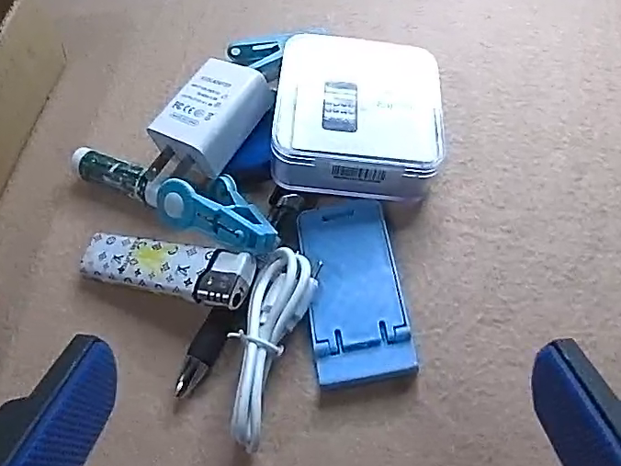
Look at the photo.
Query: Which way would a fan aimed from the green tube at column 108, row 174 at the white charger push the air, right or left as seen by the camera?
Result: right
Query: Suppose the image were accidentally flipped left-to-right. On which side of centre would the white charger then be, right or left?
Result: right
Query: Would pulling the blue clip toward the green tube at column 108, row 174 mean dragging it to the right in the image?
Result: no
